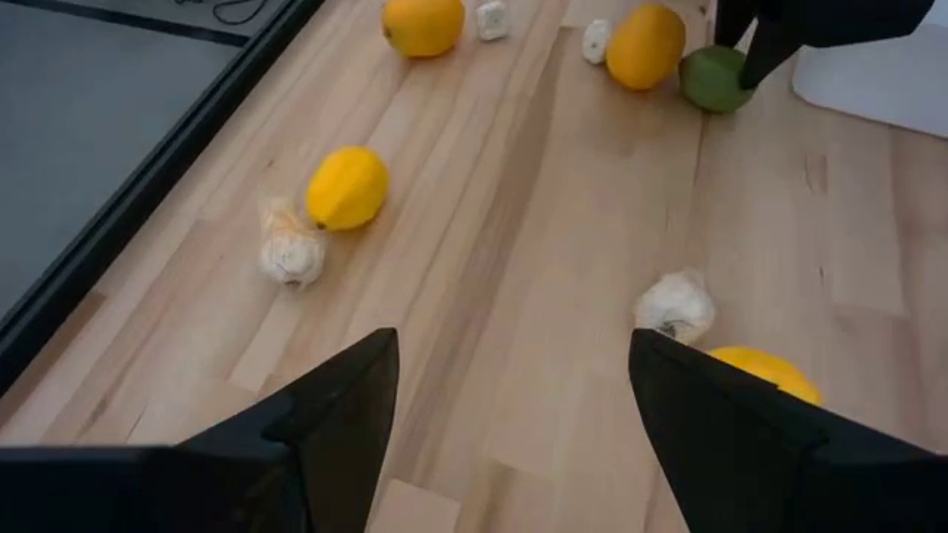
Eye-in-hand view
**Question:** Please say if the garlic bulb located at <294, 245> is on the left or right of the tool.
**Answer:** Left, no doubt.

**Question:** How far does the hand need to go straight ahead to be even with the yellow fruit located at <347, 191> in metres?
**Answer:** Close to 0.217 m.

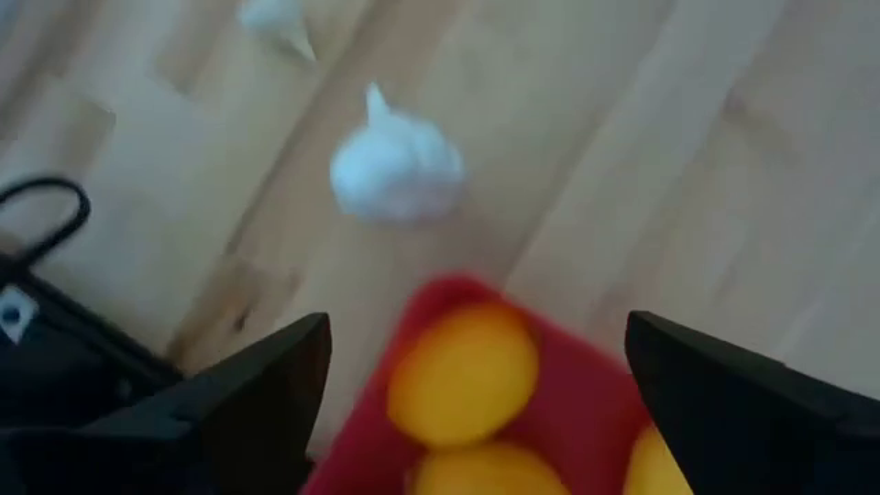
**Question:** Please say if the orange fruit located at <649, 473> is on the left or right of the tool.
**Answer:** Right, no doubt.

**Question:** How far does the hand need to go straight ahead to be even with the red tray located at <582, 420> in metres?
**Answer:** Close to 0.091 m.

